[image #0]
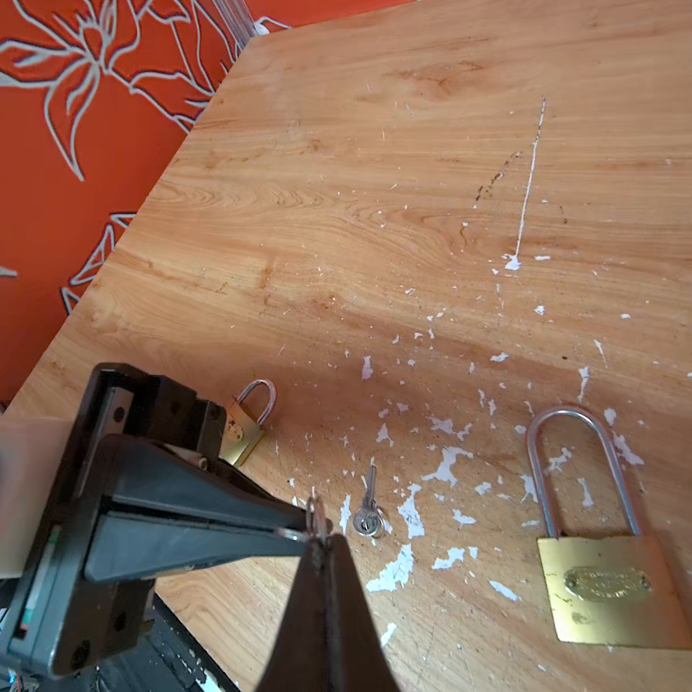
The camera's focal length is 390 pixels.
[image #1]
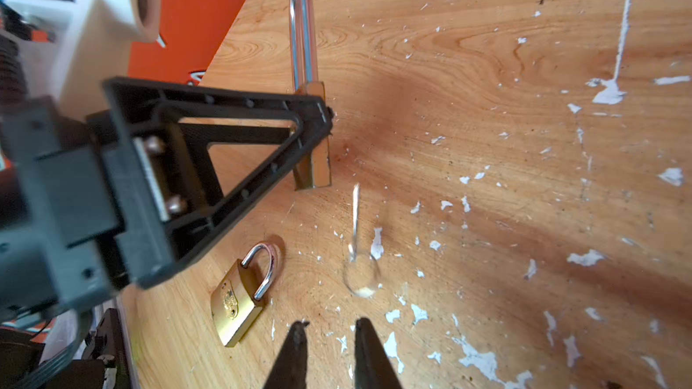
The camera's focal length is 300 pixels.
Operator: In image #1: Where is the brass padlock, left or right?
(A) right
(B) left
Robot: (B)
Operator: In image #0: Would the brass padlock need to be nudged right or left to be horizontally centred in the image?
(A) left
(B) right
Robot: (A)
